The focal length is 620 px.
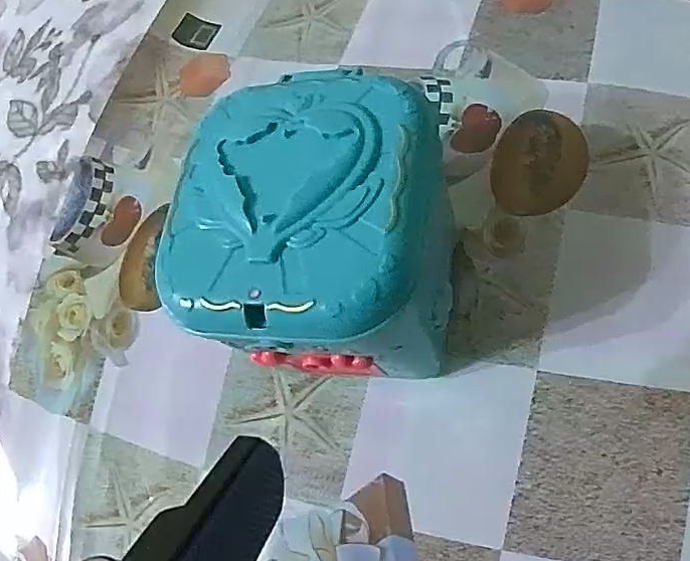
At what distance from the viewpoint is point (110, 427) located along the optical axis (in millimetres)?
265

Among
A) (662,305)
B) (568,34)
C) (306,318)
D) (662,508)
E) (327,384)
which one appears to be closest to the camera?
(306,318)

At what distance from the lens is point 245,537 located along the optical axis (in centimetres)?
10.1

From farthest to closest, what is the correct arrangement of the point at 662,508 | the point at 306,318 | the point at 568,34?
the point at 568,34
the point at 662,508
the point at 306,318

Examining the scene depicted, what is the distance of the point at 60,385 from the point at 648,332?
0.26 metres

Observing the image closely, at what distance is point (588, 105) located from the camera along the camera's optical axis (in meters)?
0.25

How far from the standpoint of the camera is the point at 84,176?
307mm

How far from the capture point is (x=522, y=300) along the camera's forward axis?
0.23 meters

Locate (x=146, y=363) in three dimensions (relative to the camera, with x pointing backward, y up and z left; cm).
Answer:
(-27.0, -3.7, 9.2)

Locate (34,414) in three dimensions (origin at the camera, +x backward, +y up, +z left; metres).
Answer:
(-0.278, -0.065, 0.160)

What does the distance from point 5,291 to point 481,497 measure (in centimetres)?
29.0

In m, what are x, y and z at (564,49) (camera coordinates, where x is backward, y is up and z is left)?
(-0.268, 0.112, -0.101)

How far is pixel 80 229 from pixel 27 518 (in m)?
0.15

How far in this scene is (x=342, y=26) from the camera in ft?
1.04

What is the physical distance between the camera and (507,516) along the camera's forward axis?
20.2cm

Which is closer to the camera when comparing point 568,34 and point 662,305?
point 662,305

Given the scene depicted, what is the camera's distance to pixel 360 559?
21.3cm

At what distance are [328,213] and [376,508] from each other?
0.12m

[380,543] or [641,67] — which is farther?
[641,67]

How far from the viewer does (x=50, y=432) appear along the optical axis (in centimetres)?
27.3

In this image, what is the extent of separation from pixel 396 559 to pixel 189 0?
315 millimetres

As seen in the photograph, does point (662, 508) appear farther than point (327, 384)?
No

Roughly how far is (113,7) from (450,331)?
1.169 ft
